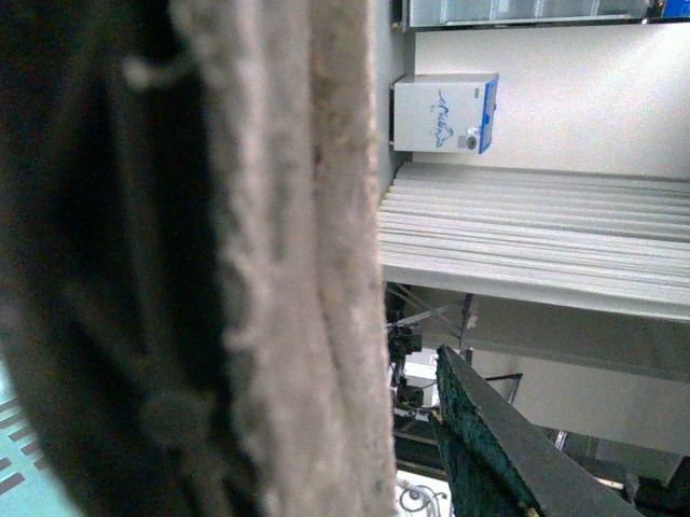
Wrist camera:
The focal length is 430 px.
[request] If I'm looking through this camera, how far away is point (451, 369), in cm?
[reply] 8.9 centimetres
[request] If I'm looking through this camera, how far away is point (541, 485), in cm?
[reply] 6.2 centimetres
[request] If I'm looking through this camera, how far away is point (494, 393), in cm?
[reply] 8.1 centimetres
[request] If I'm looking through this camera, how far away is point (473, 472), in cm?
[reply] 7.8 centimetres
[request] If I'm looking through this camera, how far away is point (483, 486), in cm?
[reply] 7.4 centimetres
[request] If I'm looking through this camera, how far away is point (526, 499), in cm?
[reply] 6.2 centimetres
